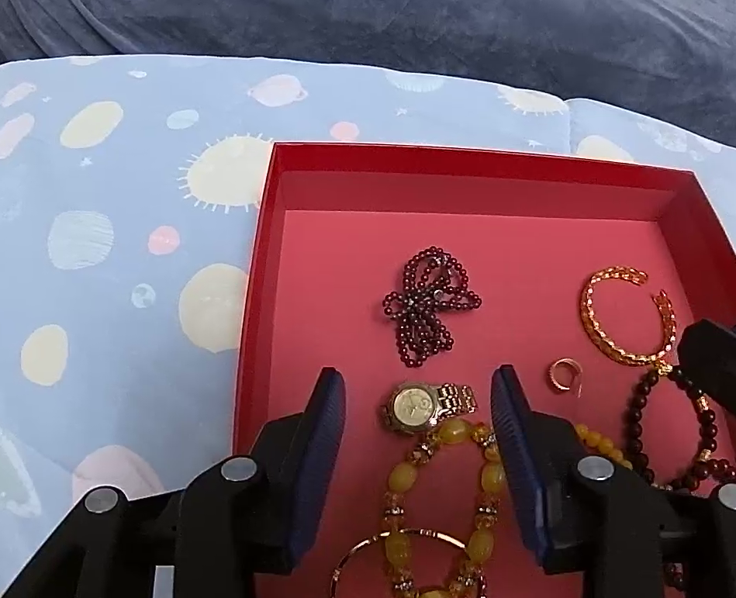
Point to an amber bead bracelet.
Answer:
(439, 514)

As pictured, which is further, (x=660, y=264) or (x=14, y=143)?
(x=14, y=143)

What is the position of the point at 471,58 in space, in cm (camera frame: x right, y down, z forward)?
(15.8, -37.4, 66.6)

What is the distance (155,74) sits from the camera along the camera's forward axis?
1.071 ft

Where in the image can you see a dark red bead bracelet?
[679, 433]

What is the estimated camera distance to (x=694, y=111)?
65.8 centimetres

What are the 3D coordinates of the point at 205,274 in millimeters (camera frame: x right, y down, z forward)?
(-84, -12, 238)

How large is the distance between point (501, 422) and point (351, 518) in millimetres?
103

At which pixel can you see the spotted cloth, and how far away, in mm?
[28,293], 223 mm

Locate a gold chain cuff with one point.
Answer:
(625, 316)

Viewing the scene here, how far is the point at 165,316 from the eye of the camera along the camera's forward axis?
0.224 m

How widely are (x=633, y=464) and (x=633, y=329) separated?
75 millimetres

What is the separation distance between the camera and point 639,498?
0.066 metres

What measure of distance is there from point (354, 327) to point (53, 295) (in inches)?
6.67

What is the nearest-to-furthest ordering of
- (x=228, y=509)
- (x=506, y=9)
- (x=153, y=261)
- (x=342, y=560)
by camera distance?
(x=228, y=509) < (x=342, y=560) < (x=153, y=261) < (x=506, y=9)

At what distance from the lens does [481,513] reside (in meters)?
0.182

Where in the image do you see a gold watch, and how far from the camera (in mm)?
(425, 406), 193 mm

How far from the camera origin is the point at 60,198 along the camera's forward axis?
0.258 meters

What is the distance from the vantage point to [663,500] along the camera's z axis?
0.224 ft

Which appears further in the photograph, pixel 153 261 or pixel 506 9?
pixel 506 9

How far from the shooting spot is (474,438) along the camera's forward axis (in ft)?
0.652

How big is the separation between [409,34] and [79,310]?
0.629m

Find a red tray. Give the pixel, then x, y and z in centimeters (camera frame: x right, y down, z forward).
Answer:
(710, 223), at (19.1, -3.9, 21.5)
